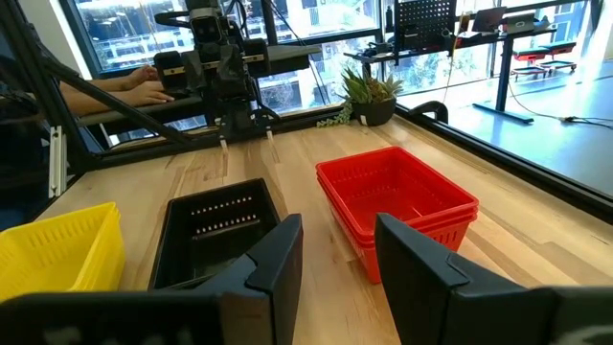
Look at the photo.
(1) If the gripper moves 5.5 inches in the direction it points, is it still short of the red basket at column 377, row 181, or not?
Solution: Yes.
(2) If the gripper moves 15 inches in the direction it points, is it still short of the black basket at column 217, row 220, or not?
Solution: No.
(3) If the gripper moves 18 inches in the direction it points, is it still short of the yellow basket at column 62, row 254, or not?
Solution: No.
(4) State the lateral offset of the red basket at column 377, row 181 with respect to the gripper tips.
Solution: Right: 3.1 inches.
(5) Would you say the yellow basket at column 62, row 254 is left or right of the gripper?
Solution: Left.
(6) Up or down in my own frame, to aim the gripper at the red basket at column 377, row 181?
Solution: Down.
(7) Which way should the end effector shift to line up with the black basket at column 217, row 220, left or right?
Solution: Left.
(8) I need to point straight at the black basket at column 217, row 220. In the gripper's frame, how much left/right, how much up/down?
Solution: Left: 5.0 inches and down: 5.3 inches.
